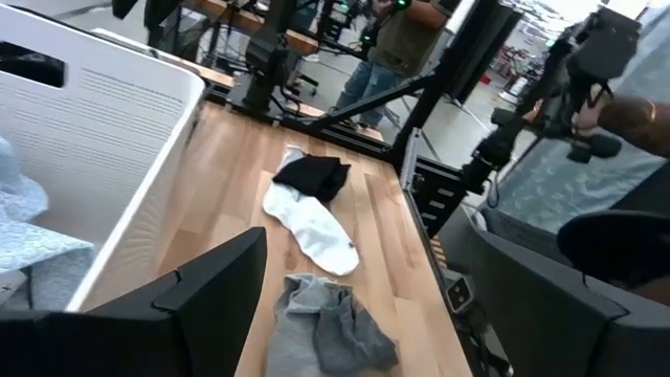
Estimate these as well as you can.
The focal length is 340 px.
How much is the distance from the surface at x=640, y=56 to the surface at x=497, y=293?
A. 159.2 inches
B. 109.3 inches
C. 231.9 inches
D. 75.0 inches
B.
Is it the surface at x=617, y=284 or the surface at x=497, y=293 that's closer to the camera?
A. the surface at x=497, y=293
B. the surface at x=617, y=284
A.
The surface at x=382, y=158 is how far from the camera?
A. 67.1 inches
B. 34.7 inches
B.
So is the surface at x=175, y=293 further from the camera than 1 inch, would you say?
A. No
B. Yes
B.
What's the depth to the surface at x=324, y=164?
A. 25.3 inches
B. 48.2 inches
A.
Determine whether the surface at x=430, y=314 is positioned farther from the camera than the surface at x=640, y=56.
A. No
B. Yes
A.
